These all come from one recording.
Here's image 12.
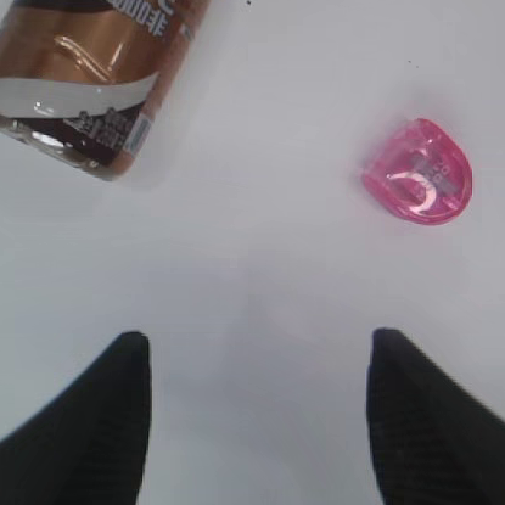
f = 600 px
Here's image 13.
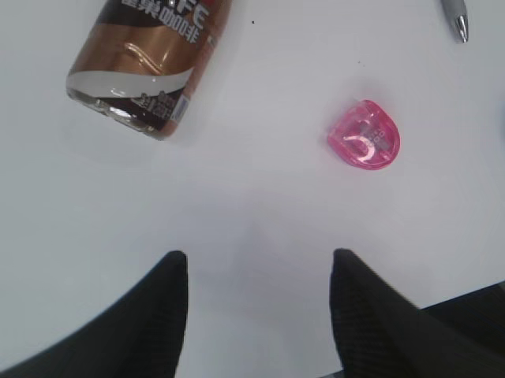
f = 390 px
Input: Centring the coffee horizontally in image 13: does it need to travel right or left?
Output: Right.
